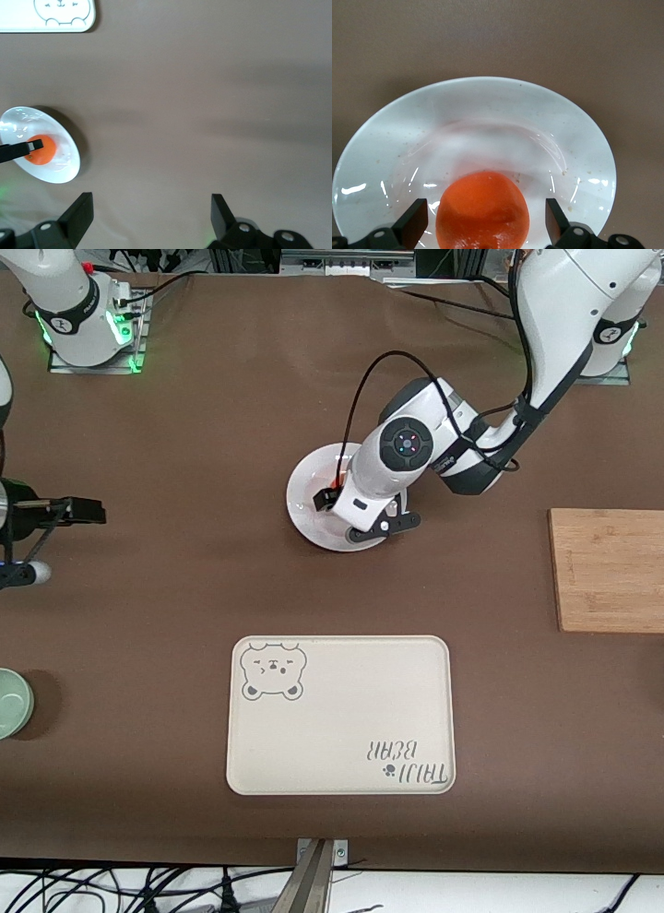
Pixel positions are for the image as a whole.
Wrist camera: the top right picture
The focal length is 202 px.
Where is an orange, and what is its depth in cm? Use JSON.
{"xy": [483, 210], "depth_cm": 13.7}
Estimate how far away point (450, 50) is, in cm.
14.7
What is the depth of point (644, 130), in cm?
19.4
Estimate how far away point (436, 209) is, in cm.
18.8
